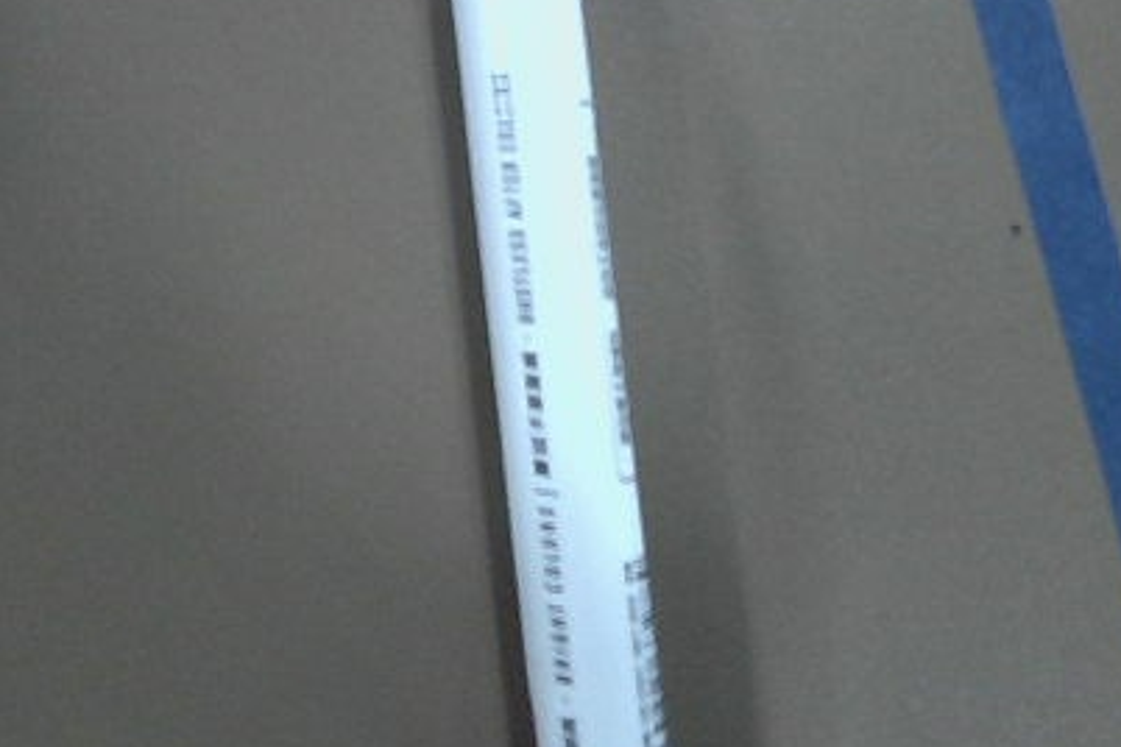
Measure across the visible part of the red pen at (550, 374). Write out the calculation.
Real span: about 1.4 cm
Edge pixels: (493, 381), (624, 366)
Span in pixels = sqrt((624 - 493)^2 + (381 - 366)^2) = 132 px
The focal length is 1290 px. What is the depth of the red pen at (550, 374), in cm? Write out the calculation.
Depth = focal length * real span / span in pixels = 1290 * 1.4 / 132 = 13.7 cm
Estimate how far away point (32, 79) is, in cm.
15.5
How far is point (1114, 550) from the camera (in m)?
0.153
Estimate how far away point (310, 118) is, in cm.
15.5
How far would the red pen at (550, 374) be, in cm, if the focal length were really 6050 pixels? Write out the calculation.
Depth = focal length * real span / span in pixels = 6050 * 1.4 / 132 = 64.2 cm
